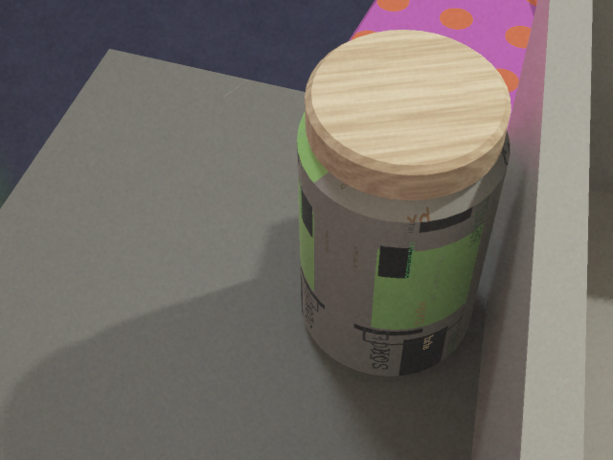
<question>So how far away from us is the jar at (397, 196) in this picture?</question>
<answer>26.7 cm</answer>
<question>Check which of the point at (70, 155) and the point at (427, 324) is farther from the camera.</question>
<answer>The point at (70, 155)</answer>
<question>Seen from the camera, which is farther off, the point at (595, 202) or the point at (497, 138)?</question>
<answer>The point at (595, 202)</answer>
